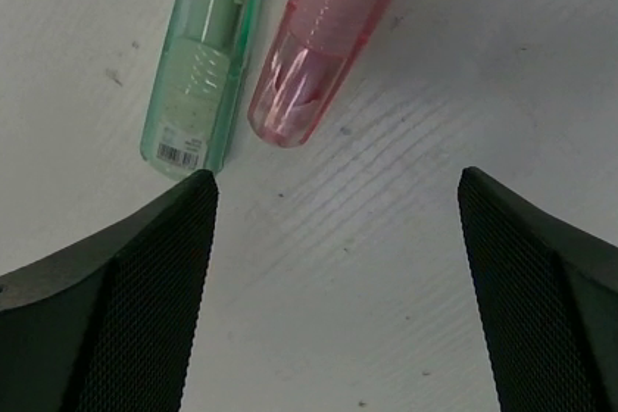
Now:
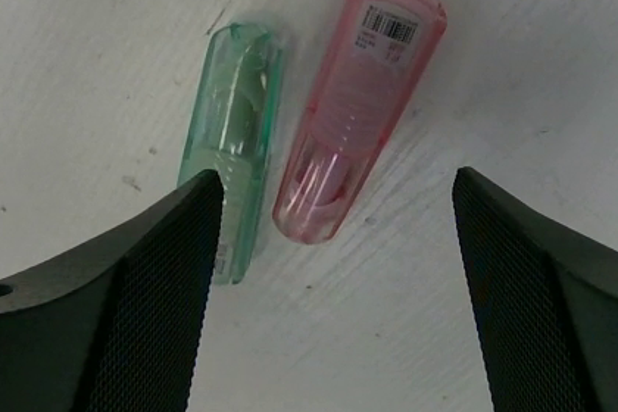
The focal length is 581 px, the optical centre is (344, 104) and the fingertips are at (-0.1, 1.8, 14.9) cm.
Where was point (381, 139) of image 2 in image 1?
[359, 39]
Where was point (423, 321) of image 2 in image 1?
[392, 239]
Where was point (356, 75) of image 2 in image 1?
out of view
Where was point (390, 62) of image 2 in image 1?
out of view
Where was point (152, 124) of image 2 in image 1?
[135, 16]
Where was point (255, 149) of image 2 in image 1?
[234, 44]
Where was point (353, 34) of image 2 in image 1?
out of view
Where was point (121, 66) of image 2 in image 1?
out of view
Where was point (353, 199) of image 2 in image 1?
[329, 101]
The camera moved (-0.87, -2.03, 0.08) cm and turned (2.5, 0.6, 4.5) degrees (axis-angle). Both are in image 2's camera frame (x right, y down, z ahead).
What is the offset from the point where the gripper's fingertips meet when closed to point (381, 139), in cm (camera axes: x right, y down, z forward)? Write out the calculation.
Match in image 1: (359, 39)
Lens distortion: small
With the camera's turn undone = (359, 39) rotated by (-2.5, -0.6, -4.5) degrees = (349, 64)
Disparity in y = 64 - 139 = -75 px
Pixels from centre = 64 - 104 = -40 px
Depth = (focal length × move down - pixels from centre × move ahead) / disparity = (581 × (-2.03) - (-40) × 0.08) / (-75) = (-1179.43 - (-3.2)) / (-75) = -1176.23 / (-75) = 15.7 cm
Right of the camera = (x - centre x) × depth / focal length = (381 - 344) × 15.7 / 581 = 1.0 cm
Down from the camera = (y - centre y) × depth / focal length = (139 - 104) × 15.7 / 581 = 0.9 cm
From the fingertips = (right, down, depth) - fingertips = (1.0, 0.9, 15.7) - (-0.1, 1.8, 14.9) = (1.1, -0.9, 0.8) cm
Would the fingertips close on that exact spot? maybe
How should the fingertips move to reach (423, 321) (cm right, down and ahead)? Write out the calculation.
Match in image 1: (392, 239)
Lens distortion: small
With the camera's turn undone = (392, 239) rotated by (-2.5, -0.6, -4.5) degrees = (398, 262)
Disparity in y = 262 - 321 = -59 px
Pixels from centre = 262 - 104 = 158 px
Depth = (focal length × move down - pixels from centre × move ahead) / disparity = (581 × (-2.03) - 158 × 0.08) / (-59) = (-1179.43 - 12.64) / (-59) = -1192.07 / (-59) = 20.2 cm
Right of the camera = (x - centre x) × depth / focal length = (423 - 344) × 20.2 / 581 = 2.7 cm
Down from the camera = (y - centre y) × depth / focal length = (321 - 104) × 20.2 / 581 = 7.5 cm
From the fingertips = (right, down, depth) - fingertips = (2.7, 7.5, 20.2) - (-0.1, 1.8, 14.9) = (2.8, 5.7, 5.3) cm
Would the fingertips close on that exact spot? no
